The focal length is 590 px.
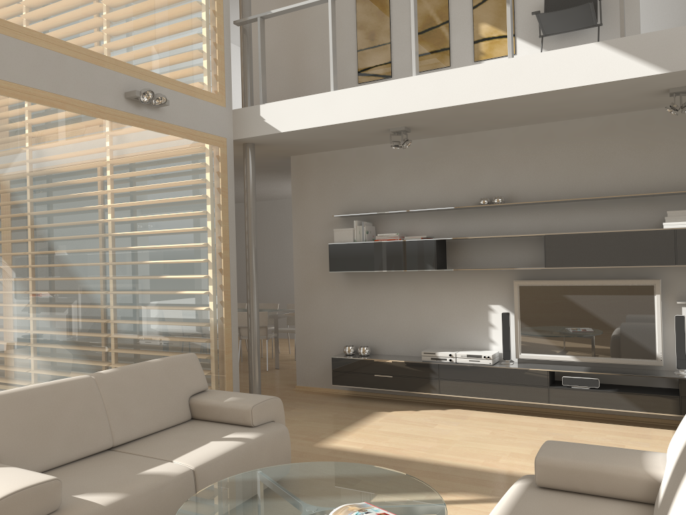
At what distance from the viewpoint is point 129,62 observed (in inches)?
188

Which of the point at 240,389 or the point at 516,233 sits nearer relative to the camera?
the point at 516,233

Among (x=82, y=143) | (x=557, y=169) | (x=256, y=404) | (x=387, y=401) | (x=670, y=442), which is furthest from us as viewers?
(x=387, y=401)

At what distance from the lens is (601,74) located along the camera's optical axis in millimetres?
4289

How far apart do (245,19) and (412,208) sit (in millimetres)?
2516

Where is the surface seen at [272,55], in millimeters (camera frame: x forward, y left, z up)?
(7004, 833, 2381)

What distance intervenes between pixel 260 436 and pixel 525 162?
359 cm

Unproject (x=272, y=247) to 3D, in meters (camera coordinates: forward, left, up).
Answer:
(11.66, 1.39, 0.19)

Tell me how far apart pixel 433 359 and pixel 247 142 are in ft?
9.37

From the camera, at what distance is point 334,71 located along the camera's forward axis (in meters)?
5.43

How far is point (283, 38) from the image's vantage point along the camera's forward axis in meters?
6.93

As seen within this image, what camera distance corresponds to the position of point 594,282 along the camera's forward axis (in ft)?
17.2

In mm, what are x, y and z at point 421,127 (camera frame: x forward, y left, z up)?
(5559, -730, 1219)

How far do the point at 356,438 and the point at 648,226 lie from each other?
3.08 metres

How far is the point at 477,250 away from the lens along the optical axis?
19.2 ft

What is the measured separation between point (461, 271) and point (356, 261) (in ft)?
3.50

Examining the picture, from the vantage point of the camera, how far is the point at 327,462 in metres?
3.25

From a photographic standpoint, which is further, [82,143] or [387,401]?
[387,401]

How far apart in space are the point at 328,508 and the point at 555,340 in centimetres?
344

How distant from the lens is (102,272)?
4.50m

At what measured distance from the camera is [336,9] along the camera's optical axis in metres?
6.59

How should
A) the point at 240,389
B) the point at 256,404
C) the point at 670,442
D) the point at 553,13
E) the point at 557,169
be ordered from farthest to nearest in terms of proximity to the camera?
1. the point at 240,389
2. the point at 557,169
3. the point at 553,13
4. the point at 256,404
5. the point at 670,442

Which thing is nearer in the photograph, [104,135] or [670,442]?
[670,442]
